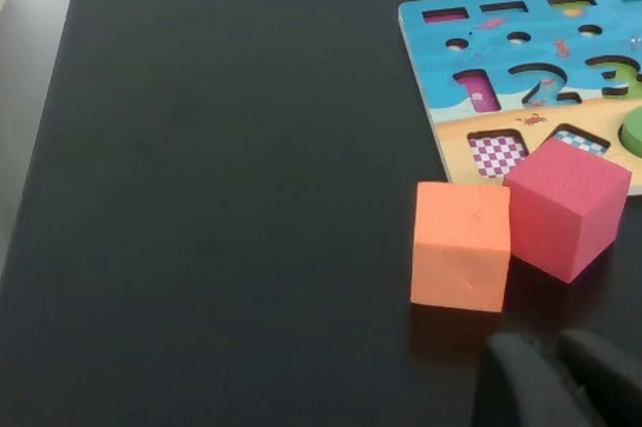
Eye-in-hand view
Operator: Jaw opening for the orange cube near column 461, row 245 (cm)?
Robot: roughly 3.5 centimeters
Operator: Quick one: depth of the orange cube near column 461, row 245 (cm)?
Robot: roughly 33.0 centimeters
